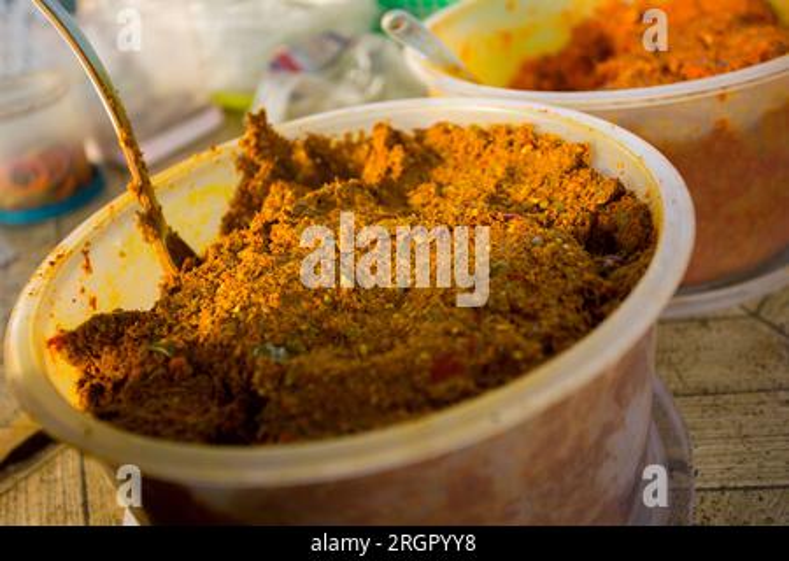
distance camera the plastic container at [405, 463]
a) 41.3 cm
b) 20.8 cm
a
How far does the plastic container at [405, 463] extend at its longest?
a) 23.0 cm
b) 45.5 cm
a
